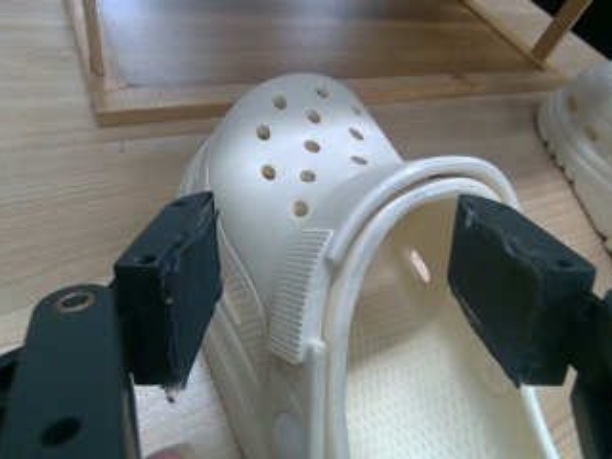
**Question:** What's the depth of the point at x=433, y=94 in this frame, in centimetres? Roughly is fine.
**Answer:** Close to 35 cm.

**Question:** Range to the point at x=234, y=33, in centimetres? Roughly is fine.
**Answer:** Approximately 33 cm.

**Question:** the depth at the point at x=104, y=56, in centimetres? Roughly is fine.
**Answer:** It's about 26 cm away.

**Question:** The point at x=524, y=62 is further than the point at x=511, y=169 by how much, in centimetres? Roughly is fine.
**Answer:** Close to 13 cm.

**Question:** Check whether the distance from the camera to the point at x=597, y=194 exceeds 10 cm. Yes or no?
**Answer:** Yes.

